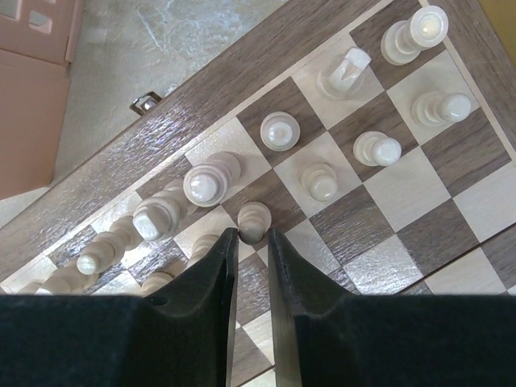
The left/right gap between the gripper fingers and the board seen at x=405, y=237 measures 0.074 meters to the right.
The side offset from the fingertips to the pale pawn seen at x=376, y=149 works out to 0.048 meters to the right.
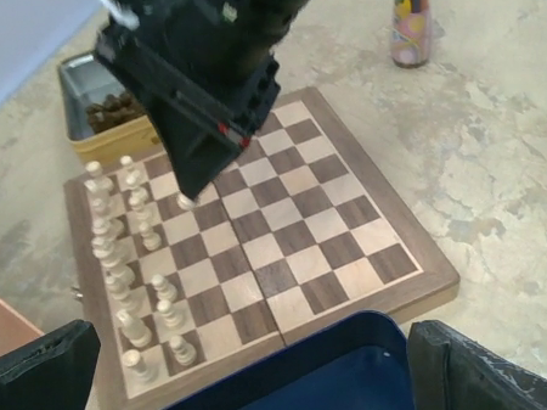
The left/right gap between the gripper fingers and the board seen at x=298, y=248 measures 0.018 meters to the right.
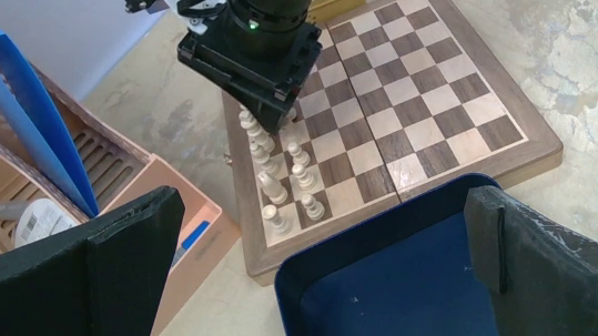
The left/right gap between the gripper fingers and the blue tray seen at x=384, y=302 measures 0.031 meters to the right.
